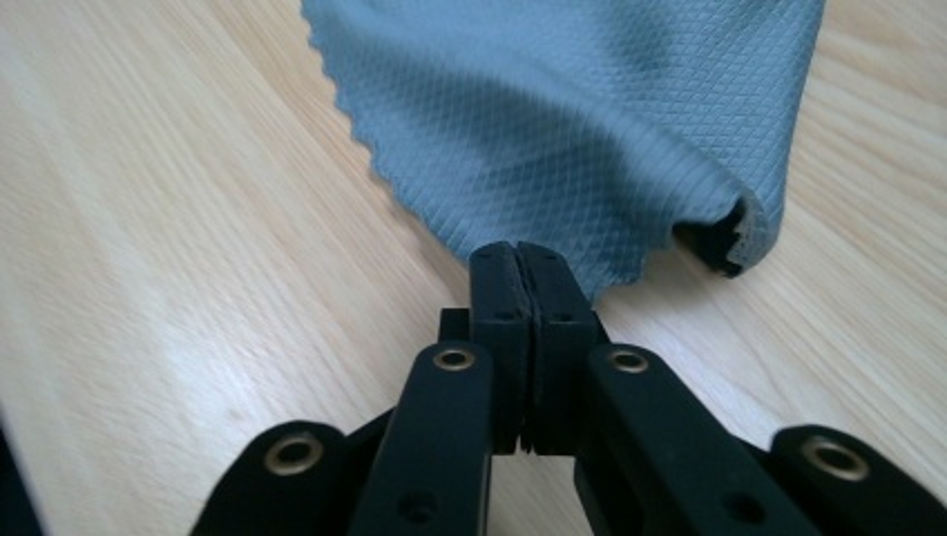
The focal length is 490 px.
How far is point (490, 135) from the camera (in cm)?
12.1
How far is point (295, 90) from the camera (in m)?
0.144
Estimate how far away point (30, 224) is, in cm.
12.4
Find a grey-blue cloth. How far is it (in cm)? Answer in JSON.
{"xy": [572, 128], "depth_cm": 11.2}
